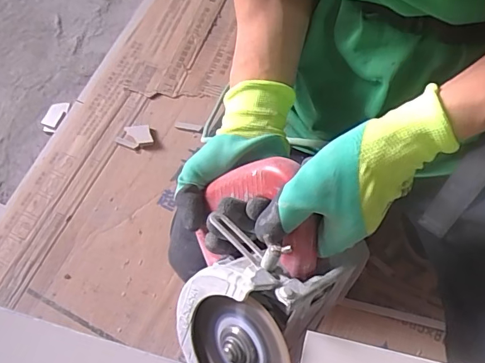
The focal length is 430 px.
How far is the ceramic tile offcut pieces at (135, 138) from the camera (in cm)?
81.6
